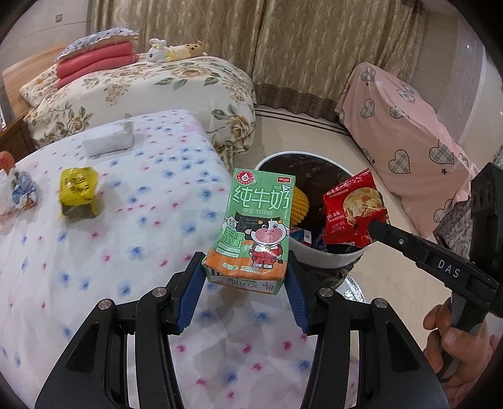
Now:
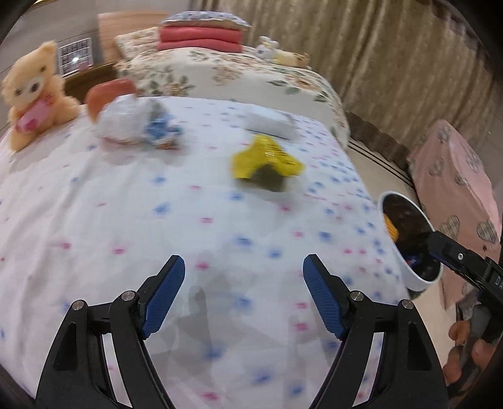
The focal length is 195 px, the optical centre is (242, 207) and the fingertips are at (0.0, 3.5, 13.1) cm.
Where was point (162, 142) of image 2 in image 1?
[22, 205]
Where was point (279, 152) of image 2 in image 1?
[76, 181]
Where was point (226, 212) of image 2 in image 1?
[54, 254]
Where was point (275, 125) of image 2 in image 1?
[109, 141]
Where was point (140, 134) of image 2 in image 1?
[10, 204]
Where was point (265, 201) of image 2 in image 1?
[82, 231]
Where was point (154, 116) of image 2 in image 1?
[14, 184]
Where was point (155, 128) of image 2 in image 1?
[16, 195]
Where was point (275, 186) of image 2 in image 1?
[90, 213]
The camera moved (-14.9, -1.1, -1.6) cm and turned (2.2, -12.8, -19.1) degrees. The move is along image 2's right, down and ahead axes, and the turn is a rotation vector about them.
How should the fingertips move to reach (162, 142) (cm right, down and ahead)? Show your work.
Same point in image 1: (22, 205)
Lens distortion: too large to triangulate
Depth by eye: about 20.5 cm
Right of the camera: about -9.4 cm
Down from the camera: about -7.5 cm
Offset = (right, down, depth) - fingertips = (-9.4, -7.5, 20.5) - (0.0, 3.5, 13.1) = (-9.4, -11.0, 7.4) cm
Between the fingers? no
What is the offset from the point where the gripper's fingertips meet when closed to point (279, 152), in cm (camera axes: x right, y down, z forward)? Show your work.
Same point in image 1: (76, 181)
Lens distortion: too large to triangulate
Depth by eye: about 18.5 cm
Right of the camera: about 3.7 cm
Down from the camera: about -5.4 cm
Offset = (right, down, depth) - fingertips = (3.7, -5.4, 18.5) - (0.0, 3.5, 13.1) = (3.7, -8.9, 5.4) cm
Between the fingers? no
